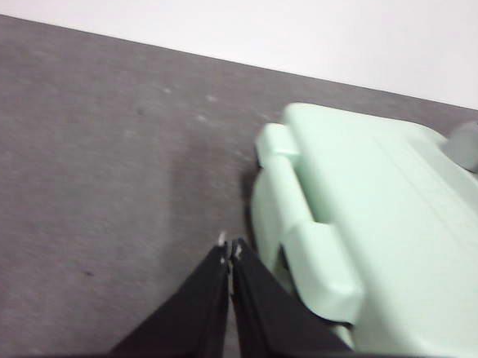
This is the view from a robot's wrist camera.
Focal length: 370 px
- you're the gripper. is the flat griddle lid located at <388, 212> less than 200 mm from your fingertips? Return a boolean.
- True
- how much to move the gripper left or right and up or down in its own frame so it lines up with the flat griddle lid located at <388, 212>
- 93 mm right; 35 mm down
